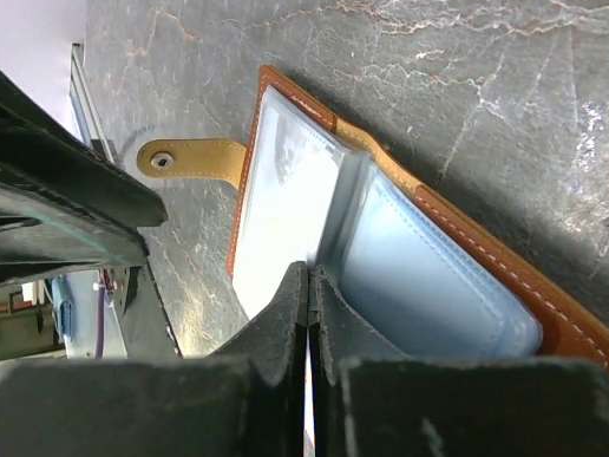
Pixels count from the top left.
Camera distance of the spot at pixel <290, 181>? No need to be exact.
16 cm.

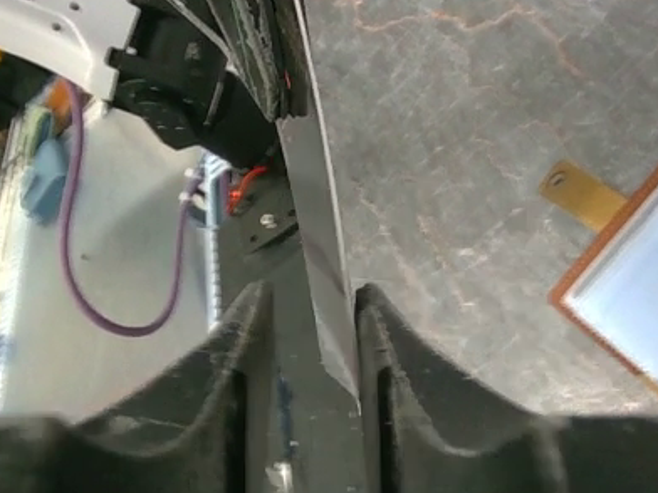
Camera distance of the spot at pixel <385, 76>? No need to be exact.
48 cm.

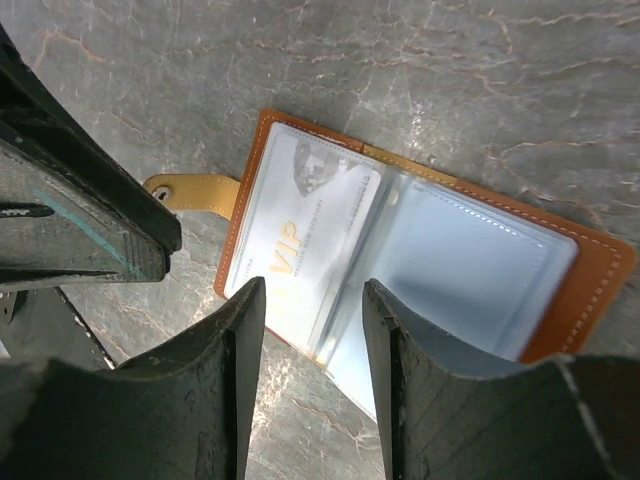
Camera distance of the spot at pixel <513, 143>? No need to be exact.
14 cm.

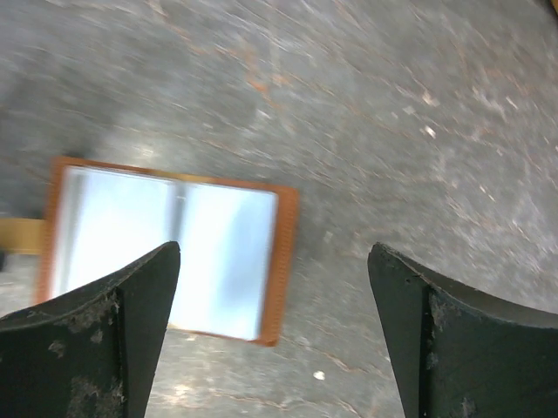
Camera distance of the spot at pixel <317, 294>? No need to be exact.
25 cm.

